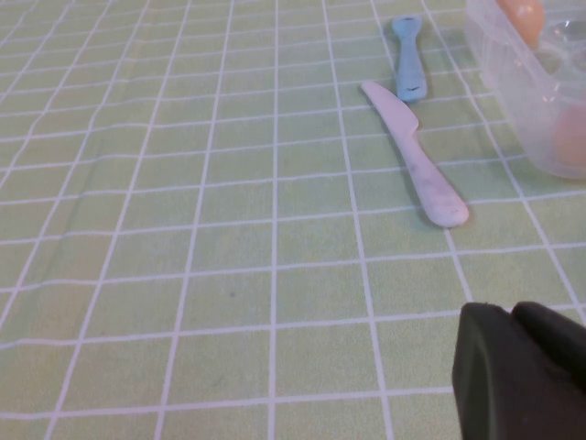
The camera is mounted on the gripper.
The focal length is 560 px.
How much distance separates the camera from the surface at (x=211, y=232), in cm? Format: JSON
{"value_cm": 31.2}
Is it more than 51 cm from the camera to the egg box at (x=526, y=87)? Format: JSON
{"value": false}
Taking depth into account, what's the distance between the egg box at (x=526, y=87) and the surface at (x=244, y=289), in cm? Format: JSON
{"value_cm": 19.0}
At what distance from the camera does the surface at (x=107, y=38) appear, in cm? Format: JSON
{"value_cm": 51.8}
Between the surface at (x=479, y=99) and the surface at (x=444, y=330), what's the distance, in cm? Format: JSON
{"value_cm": 19.6}
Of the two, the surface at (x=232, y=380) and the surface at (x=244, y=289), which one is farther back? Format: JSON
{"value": "surface at (x=244, y=289)"}
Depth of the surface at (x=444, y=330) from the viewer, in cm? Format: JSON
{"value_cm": 24.9}
